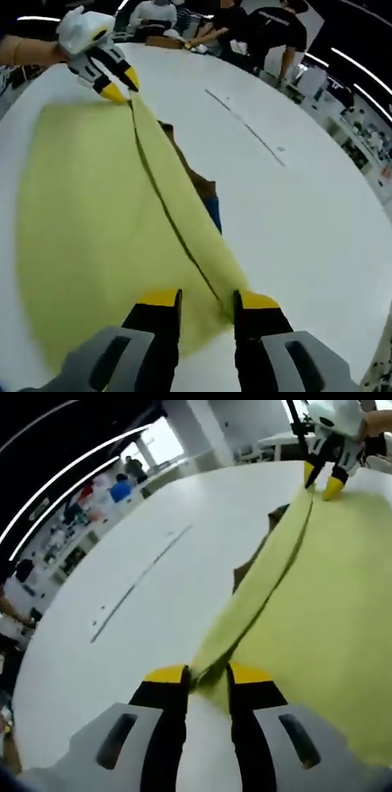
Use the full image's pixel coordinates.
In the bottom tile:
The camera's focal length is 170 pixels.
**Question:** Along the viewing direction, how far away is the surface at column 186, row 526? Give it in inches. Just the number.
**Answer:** 13.0

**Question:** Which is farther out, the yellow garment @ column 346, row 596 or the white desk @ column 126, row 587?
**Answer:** white desk

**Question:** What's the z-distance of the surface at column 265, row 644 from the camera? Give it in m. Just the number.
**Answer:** 0.124

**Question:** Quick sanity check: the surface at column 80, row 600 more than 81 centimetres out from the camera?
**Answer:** no

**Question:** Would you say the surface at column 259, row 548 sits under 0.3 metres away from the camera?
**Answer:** yes

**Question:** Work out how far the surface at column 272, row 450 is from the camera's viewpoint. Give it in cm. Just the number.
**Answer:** 141.3

